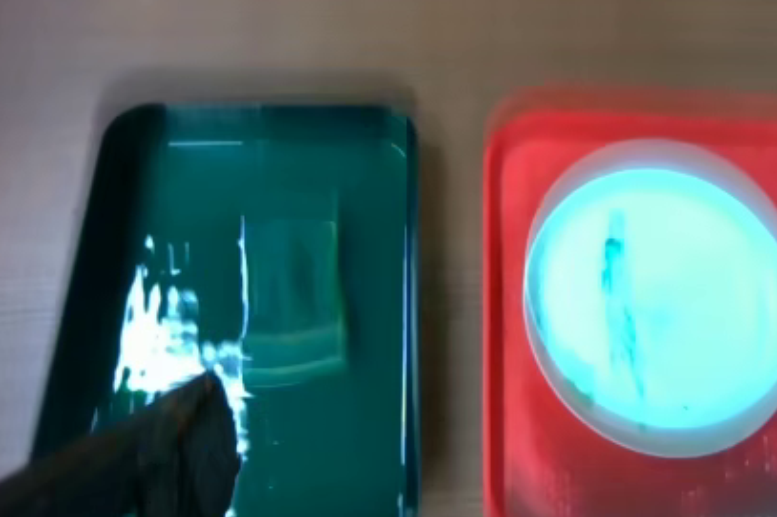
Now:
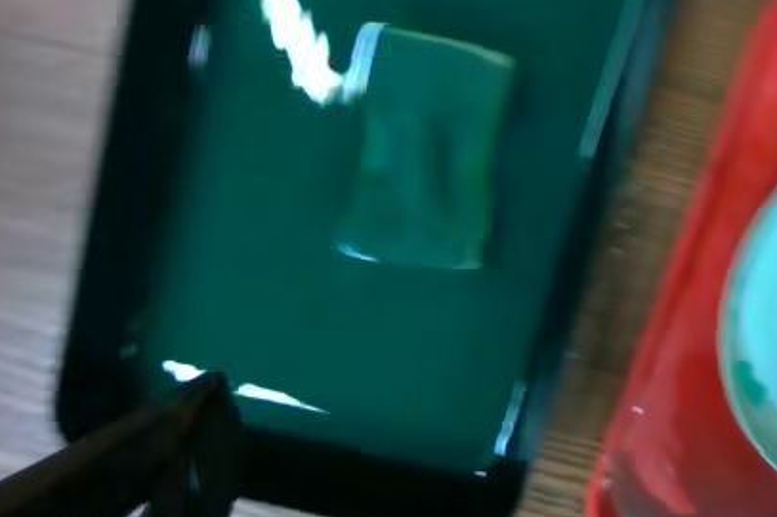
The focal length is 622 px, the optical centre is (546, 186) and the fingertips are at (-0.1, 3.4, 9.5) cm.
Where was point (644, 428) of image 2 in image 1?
[511, 453]
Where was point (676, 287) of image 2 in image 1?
[493, 344]
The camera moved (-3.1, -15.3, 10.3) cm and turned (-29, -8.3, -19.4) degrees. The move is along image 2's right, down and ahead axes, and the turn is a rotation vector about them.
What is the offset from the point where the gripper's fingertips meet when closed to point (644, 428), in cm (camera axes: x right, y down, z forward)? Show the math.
Same point in image 1: (511, 453)
Lens distortion: small
Corrected for the turn = (511, 453) rotated by (29, 8.3, 19.4) degrees = (572, 118)
Disparity in y = 118 - 428 = -310 px
Pixels from centre = 118 - 186 = -68 px
Depth = (focal length * move down - pixels from centre * move ahead) / disparity = (622 * (-15.3) - (-68) * 10.3) / (-310) = (-9516.6 - (-700.4)) / (-310) = -8816.2 / (-310) = 28.4 cm
Right of the camera = (x - centre x) * depth / focal length = (644 - 546) * 28.4 / 622 = 4.5 cm
Down from the camera = (y - centre y) * depth / focal length = (428 - 186) * 28.4 / 622 = 11.0 cm
Offset = (right, down, depth) - fingertips = (4.5, 11.0, 28.4) - (-0.1, 3.4, 9.5) = (4.6, 7.6, 18.9) cm
Would the fingertips close on that exact spot? no
